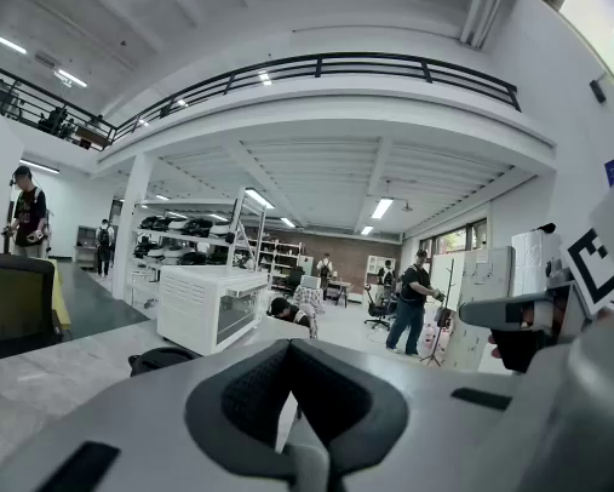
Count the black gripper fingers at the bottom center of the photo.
Two
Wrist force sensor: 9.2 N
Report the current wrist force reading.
9.2 N
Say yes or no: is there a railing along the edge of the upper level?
Yes
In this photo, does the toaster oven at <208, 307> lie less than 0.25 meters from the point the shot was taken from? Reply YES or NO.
NO.
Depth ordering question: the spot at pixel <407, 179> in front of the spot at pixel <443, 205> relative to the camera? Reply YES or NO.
YES.
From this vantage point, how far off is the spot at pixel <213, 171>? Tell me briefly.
That's 3.30 meters.
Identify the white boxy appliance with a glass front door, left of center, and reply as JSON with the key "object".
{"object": "toaster oven"}
